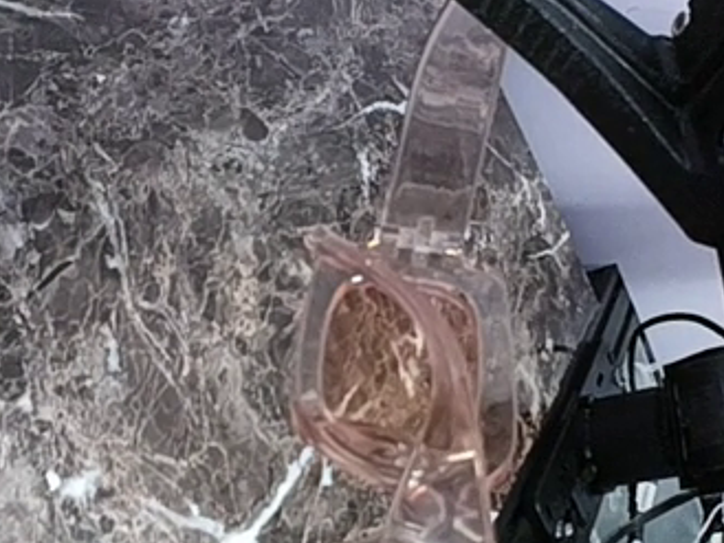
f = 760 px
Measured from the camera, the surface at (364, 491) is 12 inches away.
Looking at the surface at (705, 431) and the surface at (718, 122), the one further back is the surface at (705, 431).
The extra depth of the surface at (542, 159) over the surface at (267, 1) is 11 inches.
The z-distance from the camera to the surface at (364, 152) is 15 inches.
